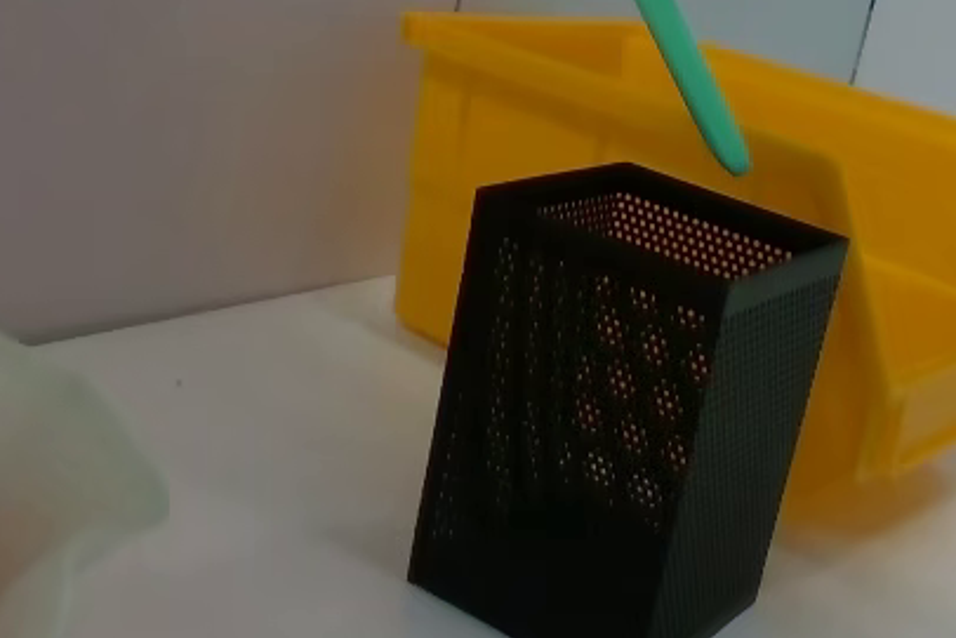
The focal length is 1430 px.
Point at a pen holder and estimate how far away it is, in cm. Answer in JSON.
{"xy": [639, 319], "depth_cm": 32.6}
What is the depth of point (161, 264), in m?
0.505
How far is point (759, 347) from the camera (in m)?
0.338
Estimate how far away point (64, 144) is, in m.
0.458
